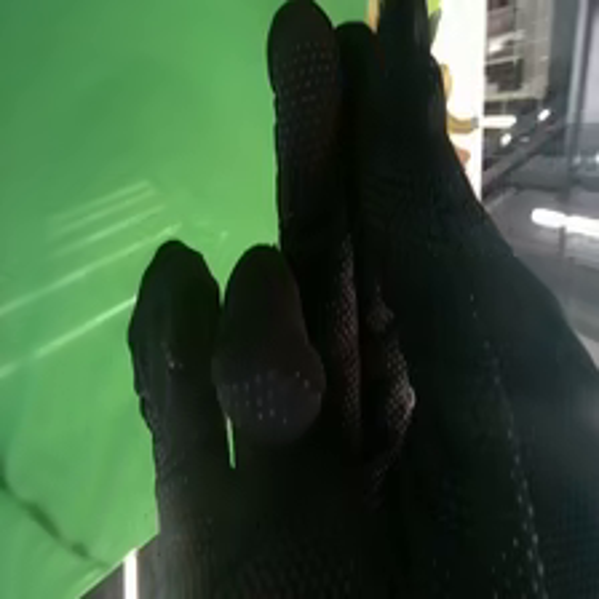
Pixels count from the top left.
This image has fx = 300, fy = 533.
<question>What distance is the green cloth at column 127, row 175 from the camera at?</question>
<answer>940 mm</answer>
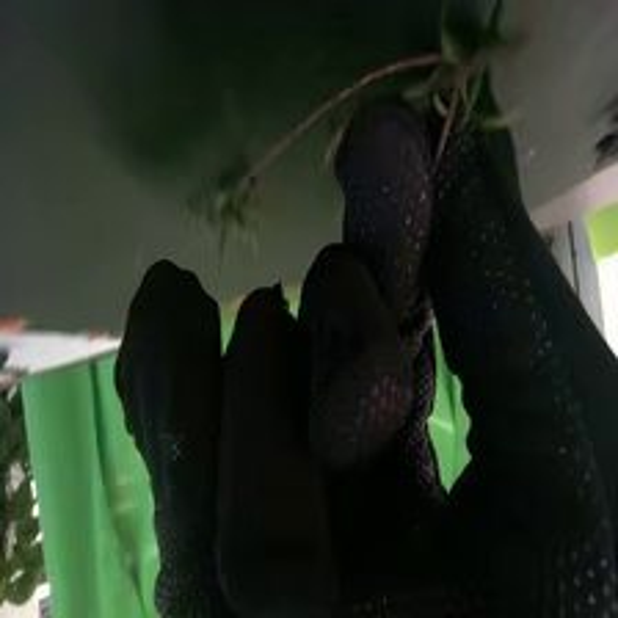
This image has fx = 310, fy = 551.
<question>What distance is the spot at column 120, row 500 from the camera at?</question>
<answer>1188 mm</answer>
